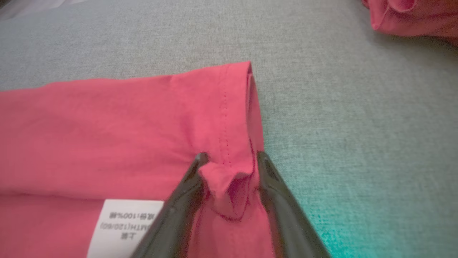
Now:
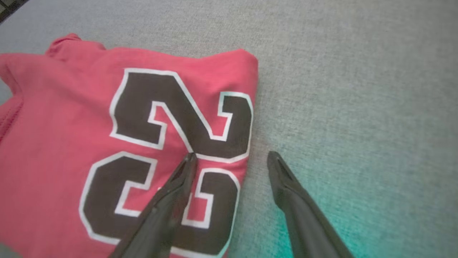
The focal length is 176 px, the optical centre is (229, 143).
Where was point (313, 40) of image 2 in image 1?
[97, 57]
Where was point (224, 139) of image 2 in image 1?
moved
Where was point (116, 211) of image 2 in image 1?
out of view
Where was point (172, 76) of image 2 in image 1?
moved
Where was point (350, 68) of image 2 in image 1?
[119, 71]
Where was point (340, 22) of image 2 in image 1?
[121, 38]
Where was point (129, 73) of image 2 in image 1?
moved
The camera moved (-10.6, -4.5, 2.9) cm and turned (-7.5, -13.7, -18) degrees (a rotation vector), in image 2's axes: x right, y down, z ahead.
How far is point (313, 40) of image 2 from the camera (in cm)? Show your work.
Same point in image 1: (97, 57)
Lens distortion: small
With the camera's turn undone = (97, 57) rotated by (7.5, 13.7, 18) degrees = (179, 9)
Shift in x = 179 − 313 = -134 px
Pixels from centre = 179 − 229 = -50 px
Depth = (focal length × move right − pixels from centre × move ahead) / shift = (176 × (-10.6) − (-50) × 2.9) / (-134) = (-1865.6 − (-145)) / (-134) = -1720.6 / (-134) = 12.8 cm
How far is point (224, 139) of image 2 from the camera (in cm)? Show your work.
Same point in image 1: it moved, so can't triangulate
Depth ≈ 9.8 cm
